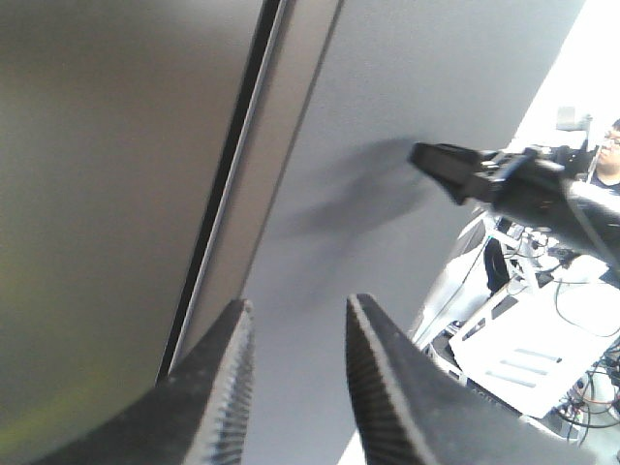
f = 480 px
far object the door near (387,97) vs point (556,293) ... Point (556,293)
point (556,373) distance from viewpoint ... 167.3 cm
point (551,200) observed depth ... 45.7 cm
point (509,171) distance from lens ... 48.2 cm
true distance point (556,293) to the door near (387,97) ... 151.4 cm
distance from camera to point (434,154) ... 52.3 cm
